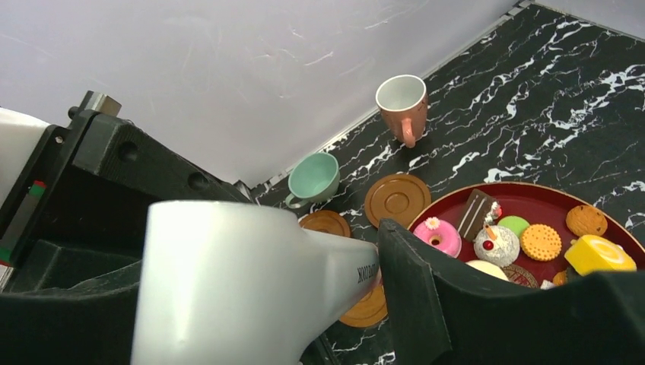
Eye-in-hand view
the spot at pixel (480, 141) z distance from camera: 556mm
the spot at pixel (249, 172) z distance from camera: 697mm
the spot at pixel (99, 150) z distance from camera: 116mm
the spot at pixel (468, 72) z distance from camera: 642mm
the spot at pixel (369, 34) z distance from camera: 609mm
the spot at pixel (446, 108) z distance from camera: 617mm
